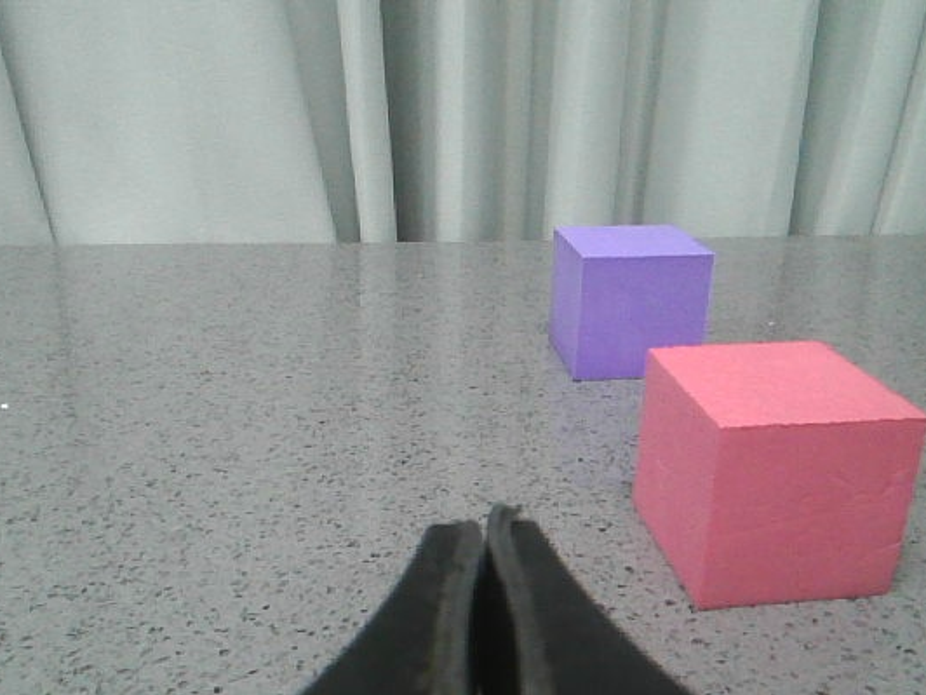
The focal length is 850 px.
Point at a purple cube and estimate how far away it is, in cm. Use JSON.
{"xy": [629, 300], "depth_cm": 38.6}
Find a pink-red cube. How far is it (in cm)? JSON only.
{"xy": [773, 471], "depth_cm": 23.1}
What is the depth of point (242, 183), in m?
0.612
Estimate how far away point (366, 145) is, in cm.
60.9
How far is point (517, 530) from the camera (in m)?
0.115
